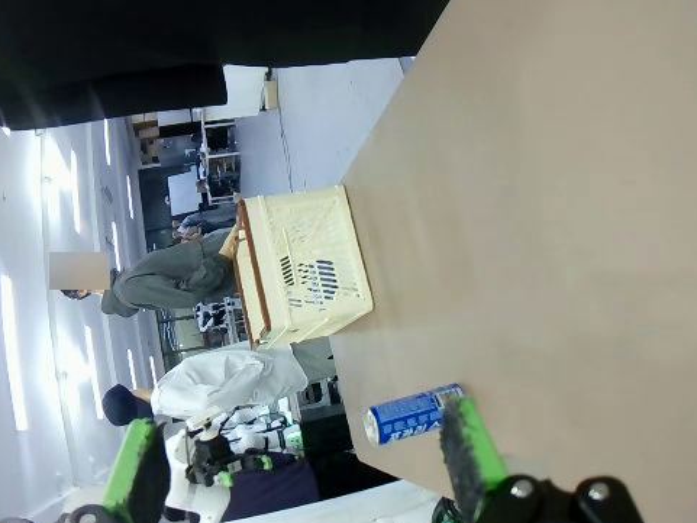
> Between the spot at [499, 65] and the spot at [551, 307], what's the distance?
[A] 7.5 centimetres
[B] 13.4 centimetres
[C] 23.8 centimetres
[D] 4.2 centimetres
[C]
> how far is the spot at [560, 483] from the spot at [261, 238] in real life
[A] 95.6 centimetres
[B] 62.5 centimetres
[B]
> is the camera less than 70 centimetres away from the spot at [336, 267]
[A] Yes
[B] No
[B]
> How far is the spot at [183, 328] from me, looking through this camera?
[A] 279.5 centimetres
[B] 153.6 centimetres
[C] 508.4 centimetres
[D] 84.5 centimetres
[C]
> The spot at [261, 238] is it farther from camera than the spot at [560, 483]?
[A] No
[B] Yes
[B]
